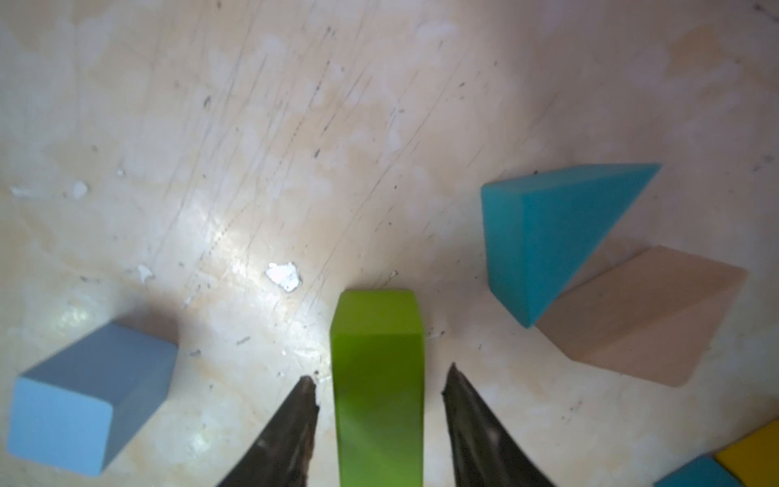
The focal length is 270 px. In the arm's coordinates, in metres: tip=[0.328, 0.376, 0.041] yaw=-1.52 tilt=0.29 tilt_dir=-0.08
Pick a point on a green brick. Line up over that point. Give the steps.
Green brick: pixel (377, 380)
Going straight down, the gripper lands at: (382, 389)
Offset right in the picture ≈ -0.002 m
Offset up in the picture ≈ 0.009 m
Picture right, in the arm's axes = (cos(yaw), sin(yaw)) = (cos(-1.52), sin(-1.52)) = (0.051, -0.999)
Picture up, in the arm's axes = (-sin(yaw), cos(yaw)) = (0.999, 0.051)
Move = offset right · picture right + offset up · picture up = -0.002 · (0.051, -0.999) + 0.009 · (0.999, 0.051) = (0.009, 0.002) m
New position = tip + move = (0.328, 0.376) + (0.009, 0.002) = (0.337, 0.378) m
Length of the move = √(0.009² + 0.002²) = 0.009 m
Lined up before moving (within 0.02 m)? 0.009 < 0.02, so yes
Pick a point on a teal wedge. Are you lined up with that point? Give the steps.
Teal wedge: pixel (543, 235)
Going straight down, the gripper lands at: (382, 389)
Offset right in the picture ≈ 0.048 m
Offset up in the picture ≈ 0.053 m
Picture right, in the arm's axes = (cos(yaw), sin(yaw)) = (cos(-1.52), sin(-1.52)) = (0.051, -0.999)
Picture up, in the arm's axes = (-sin(yaw), cos(yaw)) = (0.999, 0.051)
Move = offset right · picture right + offset up · picture up = 0.048 · (0.051, -0.999) + 0.053 · (0.999, 0.051) = (0.055, -0.045) m
New position = tip + move = (0.328, 0.376) + (0.055, -0.045) = (0.383, 0.331) m
Length of the move = √(0.055² + (-0.045)²) = 0.071 m
Lined up (within 0.02 m)? 0.071 ≥ 0.02, so no
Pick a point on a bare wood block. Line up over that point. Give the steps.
Bare wood block: pixel (644, 320)
Going straight down, the gripper lands at: (382, 389)
Offset right in the picture ≈ 0.086 m
Offset up in the picture ≈ 0.026 m
Picture right, in the arm's axes = (cos(yaw), sin(yaw)) = (cos(-1.52), sin(-1.52)) = (0.051, -0.999)
Picture up, in the arm's axes = (-sin(yaw), cos(yaw)) = (0.999, 0.051)
Move = offset right · picture right + offset up · picture up = 0.086 · (0.051, -0.999) + 0.026 · (0.999, 0.051) = (0.030, -0.085) m
New position = tip + move = (0.328, 0.376) + (0.030, -0.085) = (0.358, 0.291) m
Length of the move = √(0.030² + (-0.085)²) = 0.090 m
Lined up before moving (within 0.02 m)? 0.090 ≥ 0.02, so no
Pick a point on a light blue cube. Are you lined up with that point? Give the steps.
Light blue cube: pixel (79, 401)
Going straight down, the gripper lands at: (382, 389)
Offset right in the picture ≈ -0.097 m
Offset up in the picture ≈ 0.001 m
Picture right, in the arm's axes = (cos(yaw), sin(yaw)) = (cos(-1.52), sin(-1.52)) = (0.051, -0.999)
Picture up, in the arm's axes = (-sin(yaw), cos(yaw)) = (0.999, 0.051)
Move = offset right · picture right + offset up · picture up = -0.097 · (0.051, -0.999) + 0.001 · (0.999, 0.051) = (-0.004, 0.097) m
New position = tip + move = (0.328, 0.376) + (-0.004, 0.097) = (0.324, 0.473) m
Length of the move = √((-0.004)² + 0.097²) = 0.097 m
Lined up (within 0.02 m)? 0.097 ≥ 0.02, so no
